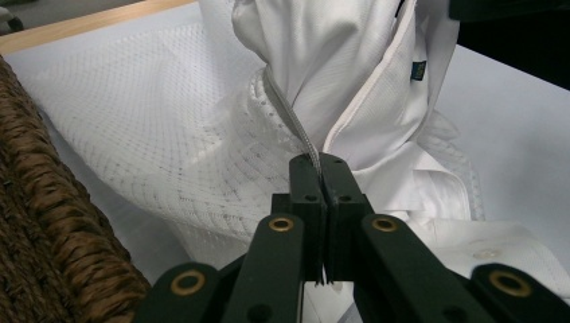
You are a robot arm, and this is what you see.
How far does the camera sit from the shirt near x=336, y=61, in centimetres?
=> 12.7 cm.
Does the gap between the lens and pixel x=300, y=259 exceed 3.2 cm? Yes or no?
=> Yes.
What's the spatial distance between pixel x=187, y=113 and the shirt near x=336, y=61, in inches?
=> 6.6 in.
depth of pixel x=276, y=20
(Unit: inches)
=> 4.6 in.
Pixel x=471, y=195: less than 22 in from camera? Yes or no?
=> Yes.
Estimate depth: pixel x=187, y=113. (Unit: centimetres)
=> 25.4 cm.
